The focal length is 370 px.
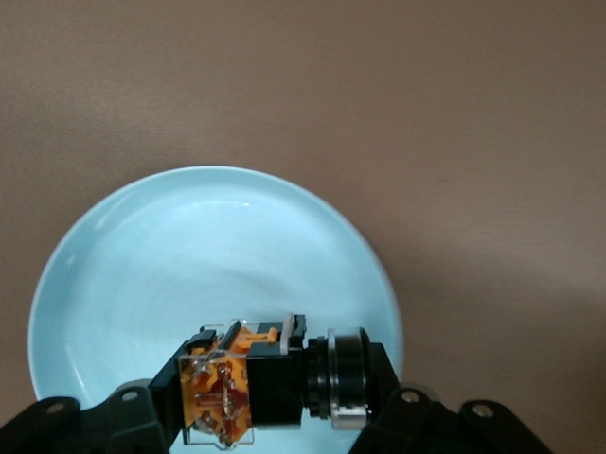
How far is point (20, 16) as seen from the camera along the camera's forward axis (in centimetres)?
18.4

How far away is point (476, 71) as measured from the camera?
19.5cm

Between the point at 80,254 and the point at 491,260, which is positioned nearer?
the point at 80,254

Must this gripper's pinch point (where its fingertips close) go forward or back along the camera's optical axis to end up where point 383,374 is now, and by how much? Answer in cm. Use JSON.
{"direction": "back", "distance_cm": 3.6}

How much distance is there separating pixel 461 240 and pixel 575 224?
65 mm

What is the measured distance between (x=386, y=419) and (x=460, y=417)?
0.083ft

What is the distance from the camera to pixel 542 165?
0.656 feet

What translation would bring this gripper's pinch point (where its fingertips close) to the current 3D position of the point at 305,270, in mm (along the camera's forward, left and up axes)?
(27, -10, 41)

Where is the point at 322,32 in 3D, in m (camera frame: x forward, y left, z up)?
(0.190, -0.009, 0.104)

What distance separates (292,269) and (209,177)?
2.45 inches

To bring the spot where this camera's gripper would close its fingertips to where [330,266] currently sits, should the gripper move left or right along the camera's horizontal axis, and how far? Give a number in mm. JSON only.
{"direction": "right", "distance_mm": 23}

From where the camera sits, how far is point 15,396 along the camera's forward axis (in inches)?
7.90

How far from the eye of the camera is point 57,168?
191 millimetres

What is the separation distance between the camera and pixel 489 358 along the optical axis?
20.8cm

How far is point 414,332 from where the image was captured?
206 mm

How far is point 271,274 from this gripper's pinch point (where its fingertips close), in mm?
49

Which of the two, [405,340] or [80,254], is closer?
[80,254]

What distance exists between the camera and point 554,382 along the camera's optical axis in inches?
8.31

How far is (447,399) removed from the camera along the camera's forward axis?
0.21 meters

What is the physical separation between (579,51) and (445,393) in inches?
7.95

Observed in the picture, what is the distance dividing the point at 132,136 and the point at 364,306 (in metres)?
0.15

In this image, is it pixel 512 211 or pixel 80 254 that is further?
pixel 512 211

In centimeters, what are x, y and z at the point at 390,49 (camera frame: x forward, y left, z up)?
(19.2, -4.5, 9.6)

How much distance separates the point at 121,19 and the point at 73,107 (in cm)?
5.2

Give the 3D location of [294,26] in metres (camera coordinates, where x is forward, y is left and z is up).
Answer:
(0.189, 0.006, 0.106)
